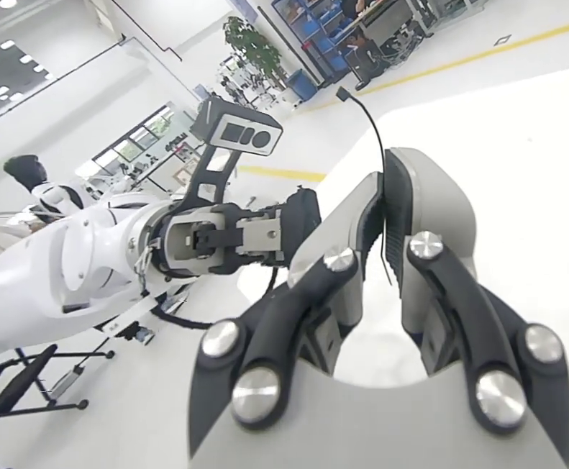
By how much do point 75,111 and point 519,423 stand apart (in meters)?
8.160

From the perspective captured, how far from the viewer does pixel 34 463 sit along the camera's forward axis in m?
3.057

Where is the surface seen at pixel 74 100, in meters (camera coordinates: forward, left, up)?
(6.883, 3.681, 2.560)

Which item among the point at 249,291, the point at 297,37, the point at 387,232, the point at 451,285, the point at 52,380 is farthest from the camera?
the point at 297,37

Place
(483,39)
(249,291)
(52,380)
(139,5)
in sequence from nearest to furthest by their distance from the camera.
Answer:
1. (249,291)
2. (483,39)
3. (52,380)
4. (139,5)

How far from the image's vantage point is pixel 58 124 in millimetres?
6918

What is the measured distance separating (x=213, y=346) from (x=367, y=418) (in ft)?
0.118

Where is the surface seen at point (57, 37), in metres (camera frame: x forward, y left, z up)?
(6.830, 4.055, 3.736)

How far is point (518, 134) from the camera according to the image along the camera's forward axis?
388 millimetres

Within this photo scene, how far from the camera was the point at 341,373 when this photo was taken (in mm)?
395

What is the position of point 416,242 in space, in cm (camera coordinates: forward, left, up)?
(8.2, -3.5, -0.3)

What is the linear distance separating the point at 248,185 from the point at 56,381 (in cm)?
232.2

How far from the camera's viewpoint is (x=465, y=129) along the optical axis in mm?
500

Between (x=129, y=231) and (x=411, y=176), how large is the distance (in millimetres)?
291

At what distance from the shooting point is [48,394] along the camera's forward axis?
362.4cm

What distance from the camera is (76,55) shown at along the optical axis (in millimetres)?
6933

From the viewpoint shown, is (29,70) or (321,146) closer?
(321,146)

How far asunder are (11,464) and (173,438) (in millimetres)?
2053

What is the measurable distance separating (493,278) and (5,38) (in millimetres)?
8803

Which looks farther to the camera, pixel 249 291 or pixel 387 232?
pixel 249 291

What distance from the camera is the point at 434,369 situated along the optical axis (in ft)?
0.272

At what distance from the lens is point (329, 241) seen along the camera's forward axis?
3.76 inches

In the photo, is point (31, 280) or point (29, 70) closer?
point (31, 280)
